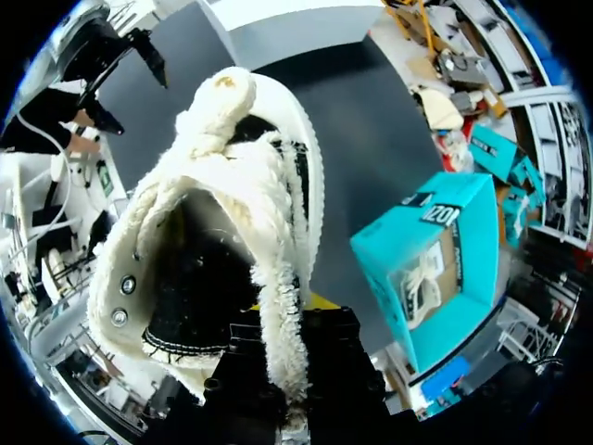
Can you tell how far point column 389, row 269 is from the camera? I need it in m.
It's about 0.233 m away.
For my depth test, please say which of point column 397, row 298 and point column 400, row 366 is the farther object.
The farther one is point column 400, row 366.
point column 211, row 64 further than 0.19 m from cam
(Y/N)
Y
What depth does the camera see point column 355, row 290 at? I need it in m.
That's 0.405 m.
